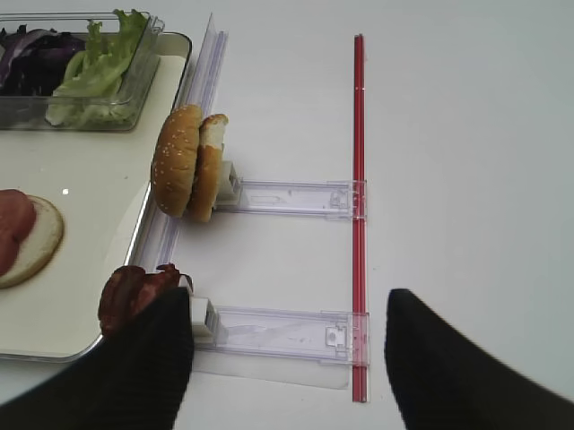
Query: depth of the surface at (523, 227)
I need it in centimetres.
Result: 33.2 cm
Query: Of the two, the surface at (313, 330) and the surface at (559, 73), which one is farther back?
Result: The surface at (559, 73)
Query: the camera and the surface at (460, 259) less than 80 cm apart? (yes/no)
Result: Yes
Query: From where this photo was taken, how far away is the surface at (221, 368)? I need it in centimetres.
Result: 29.2 cm
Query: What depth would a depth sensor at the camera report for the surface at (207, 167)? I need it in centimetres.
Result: 30.9 cm
